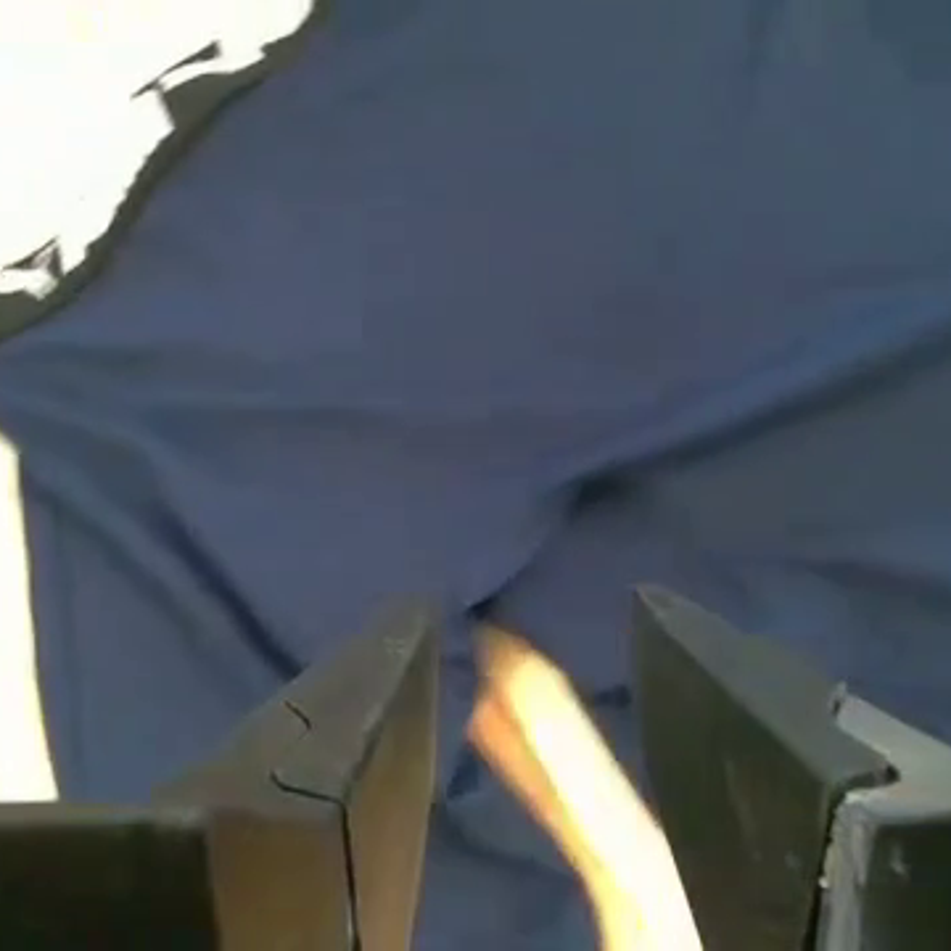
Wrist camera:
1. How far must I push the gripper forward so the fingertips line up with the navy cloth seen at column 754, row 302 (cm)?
12.0
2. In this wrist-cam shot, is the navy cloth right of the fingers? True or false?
True.
